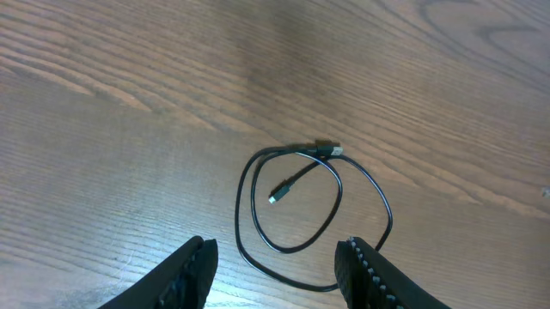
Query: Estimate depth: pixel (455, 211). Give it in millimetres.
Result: around 378 mm
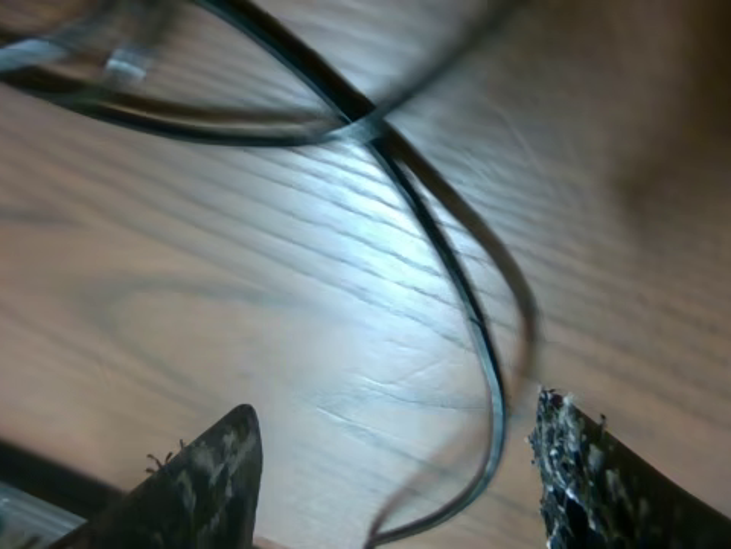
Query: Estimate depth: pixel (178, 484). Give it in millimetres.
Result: around 66 mm
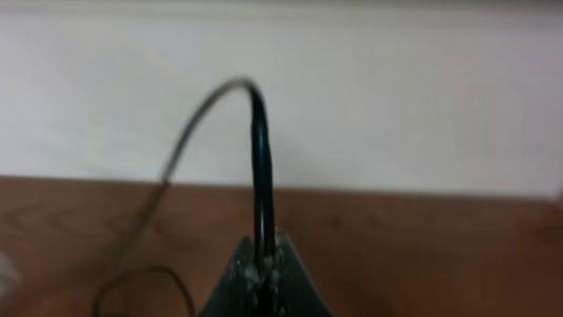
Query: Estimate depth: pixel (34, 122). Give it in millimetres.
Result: around 589 mm
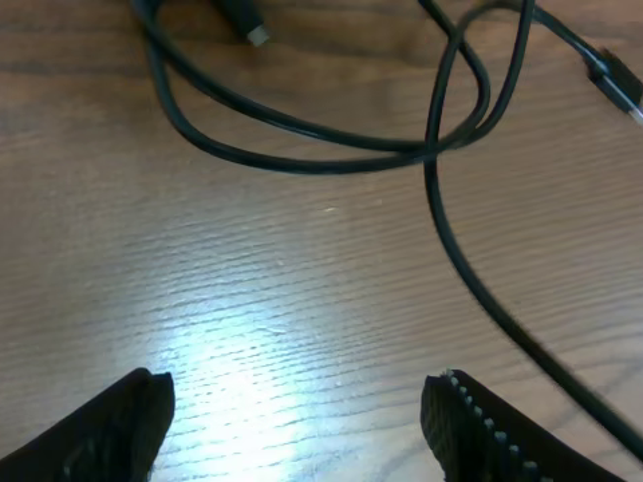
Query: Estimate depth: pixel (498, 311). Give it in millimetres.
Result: around 235 mm
